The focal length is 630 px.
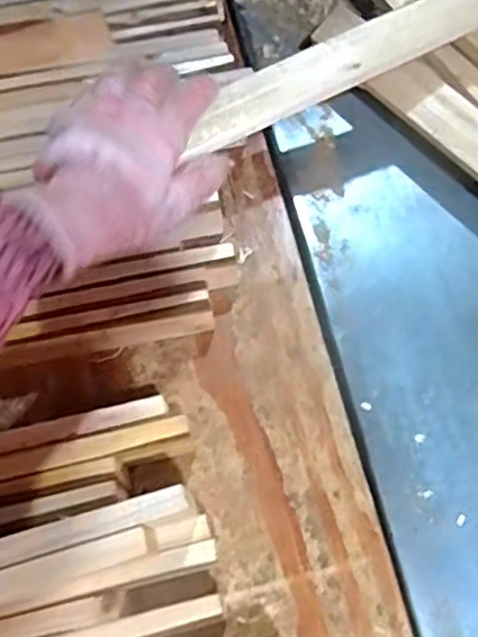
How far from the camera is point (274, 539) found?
0.416 meters

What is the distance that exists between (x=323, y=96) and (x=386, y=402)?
9.41 inches

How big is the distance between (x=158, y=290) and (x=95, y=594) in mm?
200

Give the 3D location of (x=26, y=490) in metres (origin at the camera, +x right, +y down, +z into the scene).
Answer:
(-0.133, 0.108, 0.398)

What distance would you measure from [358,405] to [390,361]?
4.5 centimetres

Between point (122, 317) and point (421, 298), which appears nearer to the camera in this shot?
point (122, 317)

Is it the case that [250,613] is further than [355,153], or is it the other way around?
[355,153]

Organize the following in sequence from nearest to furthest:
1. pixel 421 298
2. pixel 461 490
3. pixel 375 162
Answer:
1. pixel 461 490
2. pixel 421 298
3. pixel 375 162

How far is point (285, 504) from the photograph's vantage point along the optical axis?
1.391 ft

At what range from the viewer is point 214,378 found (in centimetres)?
46.3

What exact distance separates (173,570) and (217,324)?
7.08 inches

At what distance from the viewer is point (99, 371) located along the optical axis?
0.465 meters

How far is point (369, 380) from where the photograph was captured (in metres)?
0.468

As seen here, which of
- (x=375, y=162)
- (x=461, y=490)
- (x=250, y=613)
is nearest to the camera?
(x=250, y=613)

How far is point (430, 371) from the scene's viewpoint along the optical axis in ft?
1.551

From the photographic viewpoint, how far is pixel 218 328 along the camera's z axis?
47.6cm

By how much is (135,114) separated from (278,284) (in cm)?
17.0

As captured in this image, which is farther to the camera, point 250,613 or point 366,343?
point 366,343

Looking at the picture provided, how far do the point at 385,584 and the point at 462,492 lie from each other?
0.296 feet

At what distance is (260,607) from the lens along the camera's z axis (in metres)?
0.403

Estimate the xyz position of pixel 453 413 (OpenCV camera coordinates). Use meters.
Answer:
(0.161, 0.071, 0.463)

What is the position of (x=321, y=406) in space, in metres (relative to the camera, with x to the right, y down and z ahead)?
(0.059, 0.064, 0.450)

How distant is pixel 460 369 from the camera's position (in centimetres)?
47.5
